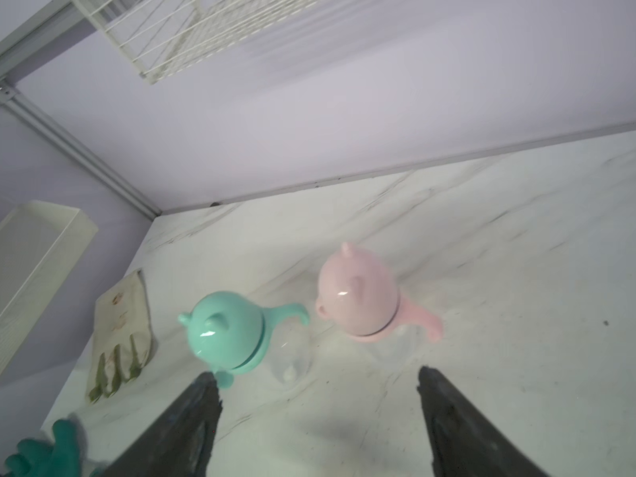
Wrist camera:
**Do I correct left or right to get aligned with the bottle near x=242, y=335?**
Left.

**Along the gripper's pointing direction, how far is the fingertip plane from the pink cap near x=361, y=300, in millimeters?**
~100 mm.

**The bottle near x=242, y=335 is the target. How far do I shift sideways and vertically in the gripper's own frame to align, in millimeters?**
Left: 71 mm, down: 106 mm.

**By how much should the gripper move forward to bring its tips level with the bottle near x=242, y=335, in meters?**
~0.12 m.

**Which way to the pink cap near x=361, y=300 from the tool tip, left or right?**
Right.

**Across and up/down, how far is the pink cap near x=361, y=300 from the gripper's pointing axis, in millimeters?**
Right: 34 mm, down: 47 mm.

